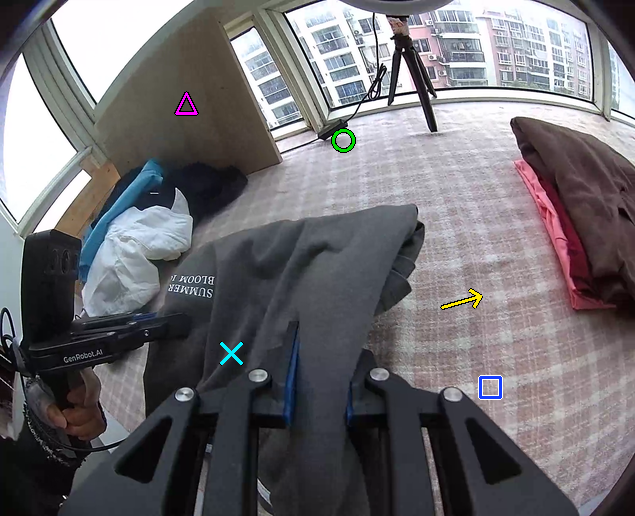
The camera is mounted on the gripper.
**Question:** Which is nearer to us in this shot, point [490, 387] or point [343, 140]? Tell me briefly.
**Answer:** It looks like point [490, 387] is nearer.

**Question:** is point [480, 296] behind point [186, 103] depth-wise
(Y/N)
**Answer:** N.

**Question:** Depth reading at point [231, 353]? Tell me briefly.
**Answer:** Point [231, 353] sits about 14.5 cm away.

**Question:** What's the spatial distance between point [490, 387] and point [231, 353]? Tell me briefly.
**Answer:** My estimate is 18.9 cm.

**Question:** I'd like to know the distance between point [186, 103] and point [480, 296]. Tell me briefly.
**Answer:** I get 61.3 cm.

